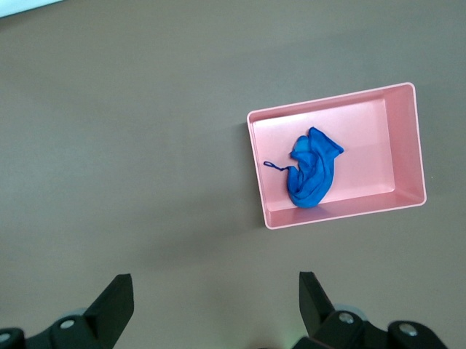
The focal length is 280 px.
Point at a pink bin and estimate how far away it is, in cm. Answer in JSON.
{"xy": [373, 123], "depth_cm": 63.3}
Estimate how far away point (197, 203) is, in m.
0.687
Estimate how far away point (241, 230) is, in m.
0.690
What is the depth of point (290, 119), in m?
0.645
